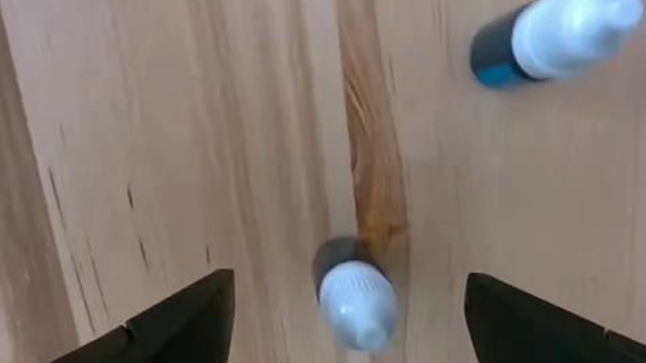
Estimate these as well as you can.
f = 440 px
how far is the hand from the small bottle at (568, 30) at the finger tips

The gap is 73 millimetres.

